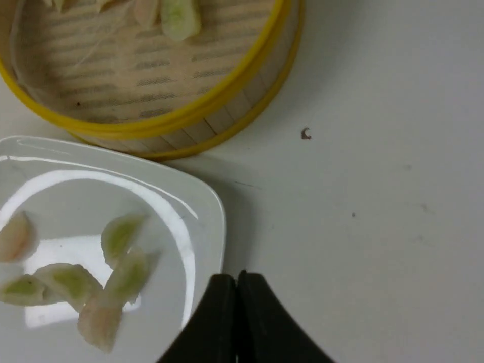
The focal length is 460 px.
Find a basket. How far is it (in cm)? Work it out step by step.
Location: (158, 97)
Edges: (143, 29), (143, 157)
Size in pixels = 157 − 29 = 128 px
True size ≈ 10.4 cm
Depth = focal length × true size / size in pixels = 460 × 10.4 / 128 = 37.4 cm
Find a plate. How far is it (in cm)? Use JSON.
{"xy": [77, 184], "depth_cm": 40.6}
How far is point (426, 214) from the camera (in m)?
0.351
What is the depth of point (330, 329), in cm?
35.0
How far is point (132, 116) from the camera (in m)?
0.362
